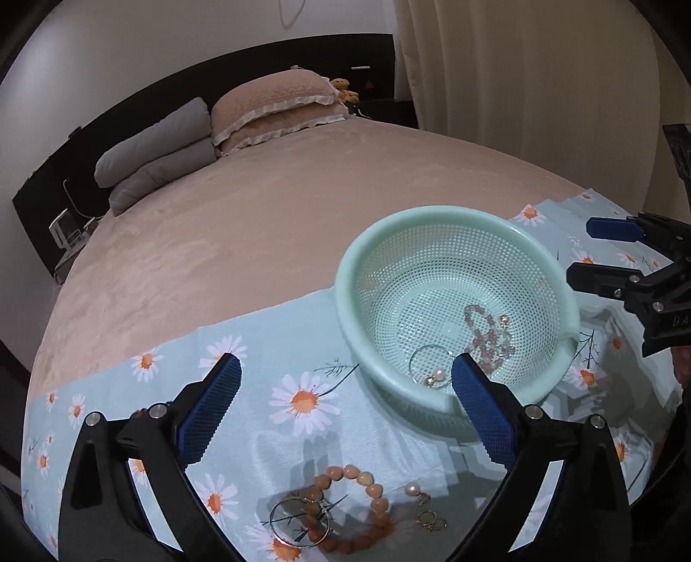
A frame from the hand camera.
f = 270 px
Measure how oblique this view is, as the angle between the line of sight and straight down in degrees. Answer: 47
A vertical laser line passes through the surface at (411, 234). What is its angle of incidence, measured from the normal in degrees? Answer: 85
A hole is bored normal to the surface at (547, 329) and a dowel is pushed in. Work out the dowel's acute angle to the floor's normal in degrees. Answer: 82
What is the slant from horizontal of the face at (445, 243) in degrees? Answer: 85
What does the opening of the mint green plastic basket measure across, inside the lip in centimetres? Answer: 19
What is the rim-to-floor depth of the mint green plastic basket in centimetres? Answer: 8
